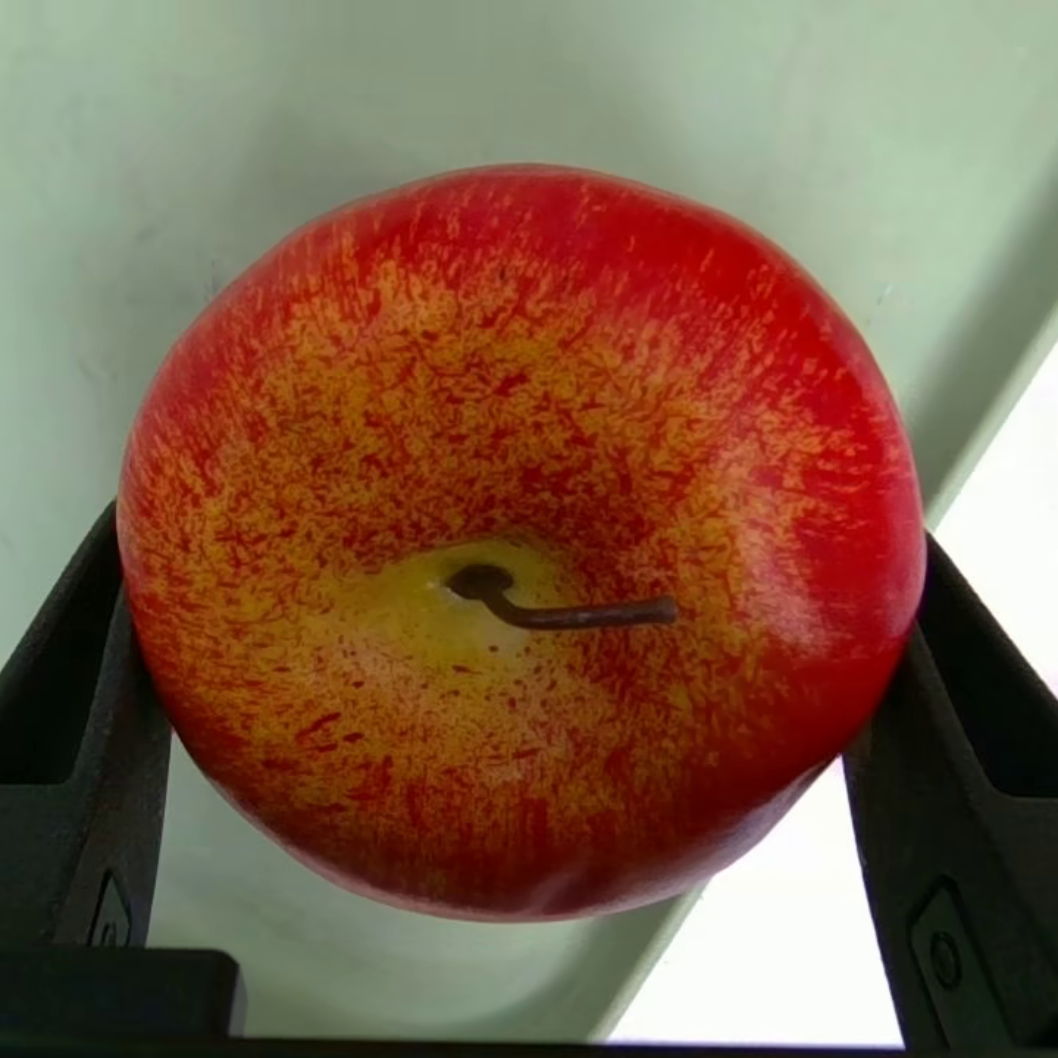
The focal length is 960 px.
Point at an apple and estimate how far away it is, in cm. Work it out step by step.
Location: (520, 501)
Endpoints: (255, 822), (779, 250)
Size in the image = √((779 − 255)² + (822 − 250)²) = 776 px
True size ≈ 6.8 cm
Depth = focal length × true size / size in the image = 960 × 6.8 / 776 = 8.4 cm
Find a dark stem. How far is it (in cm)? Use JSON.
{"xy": [481, 582], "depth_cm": 8.2}
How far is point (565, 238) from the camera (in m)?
0.08
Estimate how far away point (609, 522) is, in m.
0.08
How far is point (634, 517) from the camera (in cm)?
7.8
